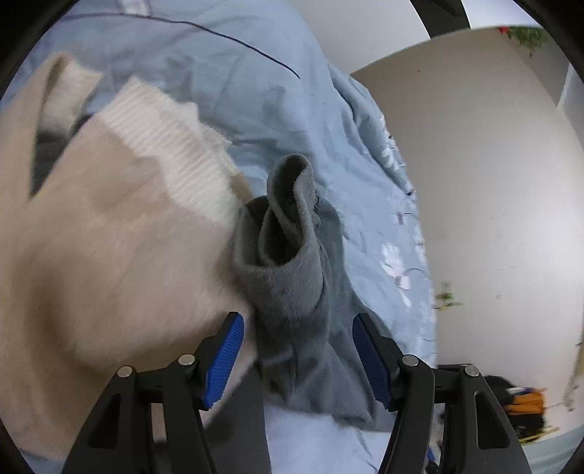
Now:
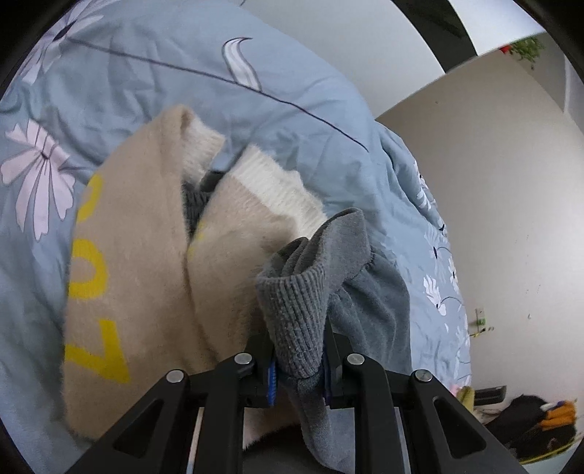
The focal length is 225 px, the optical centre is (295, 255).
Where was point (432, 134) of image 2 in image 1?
[409, 101]
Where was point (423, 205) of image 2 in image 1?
[389, 165]
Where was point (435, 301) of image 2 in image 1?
[396, 273]
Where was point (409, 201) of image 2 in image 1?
[371, 158]
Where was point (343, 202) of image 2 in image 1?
[261, 141]
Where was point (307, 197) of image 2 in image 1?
[196, 131]
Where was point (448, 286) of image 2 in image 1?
[413, 256]
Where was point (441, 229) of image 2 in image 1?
[408, 193]
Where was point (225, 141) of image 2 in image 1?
[103, 78]
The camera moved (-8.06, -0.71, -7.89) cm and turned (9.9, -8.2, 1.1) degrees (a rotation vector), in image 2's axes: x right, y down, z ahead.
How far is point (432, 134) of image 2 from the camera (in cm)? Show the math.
Same point in image 1: (409, 101)
Lens distortion: too large to triangulate
Estimated depth ~ 178.7 cm
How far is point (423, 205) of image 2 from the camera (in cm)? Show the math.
Same point in image 1: (389, 165)
Lens distortion: too large to triangulate
Estimated depth ~ 74.4 cm
